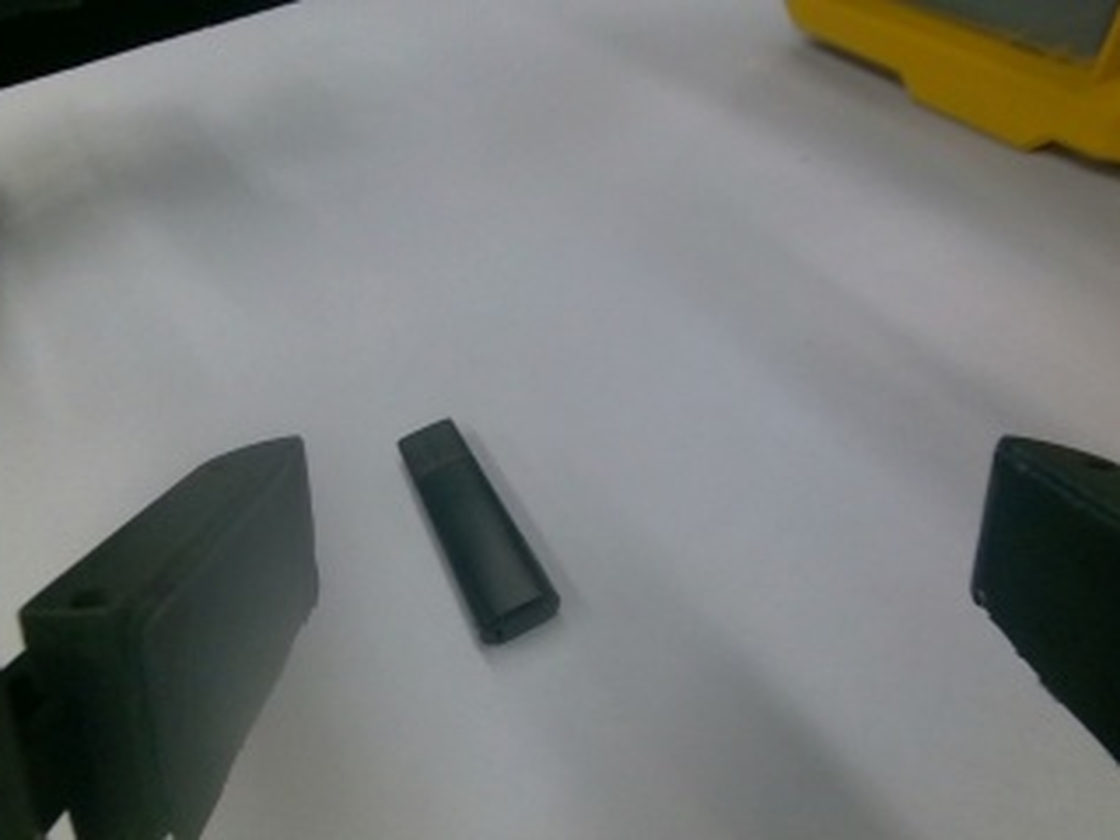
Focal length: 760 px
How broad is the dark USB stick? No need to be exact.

roughly 16 mm

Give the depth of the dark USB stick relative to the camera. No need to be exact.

roughly 163 mm

